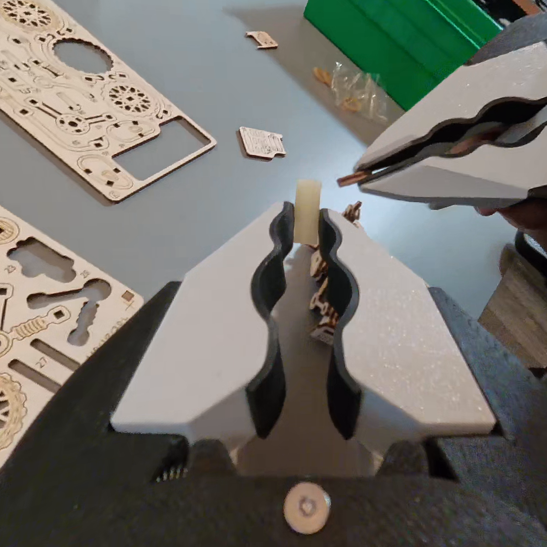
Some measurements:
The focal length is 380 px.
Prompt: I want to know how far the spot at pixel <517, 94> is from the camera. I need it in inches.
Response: 5.6 in

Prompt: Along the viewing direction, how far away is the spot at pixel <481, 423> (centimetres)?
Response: 6.3 cm

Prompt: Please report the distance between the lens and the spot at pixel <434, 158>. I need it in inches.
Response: 5.4 in

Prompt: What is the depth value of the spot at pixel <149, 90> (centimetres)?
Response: 26.4 cm

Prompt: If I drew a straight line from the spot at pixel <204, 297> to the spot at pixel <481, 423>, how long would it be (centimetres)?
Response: 6.2 cm

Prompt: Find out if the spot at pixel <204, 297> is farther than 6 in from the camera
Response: No

